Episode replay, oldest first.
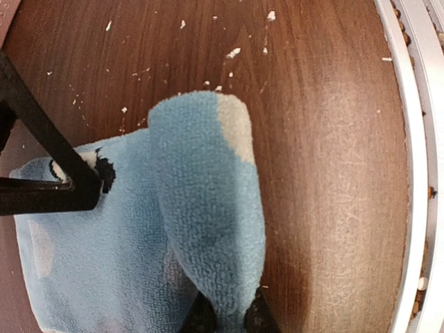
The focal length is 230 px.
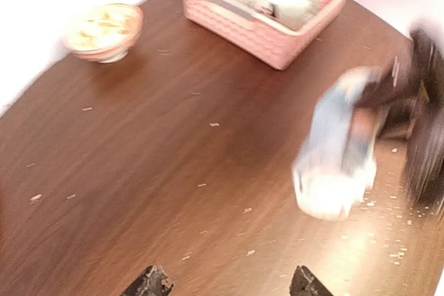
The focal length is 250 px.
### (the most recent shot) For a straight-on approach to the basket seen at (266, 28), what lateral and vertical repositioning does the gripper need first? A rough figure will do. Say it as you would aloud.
right: five centimetres / up: eleven centimetres

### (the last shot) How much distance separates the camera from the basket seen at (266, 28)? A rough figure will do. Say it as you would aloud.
thirty centimetres

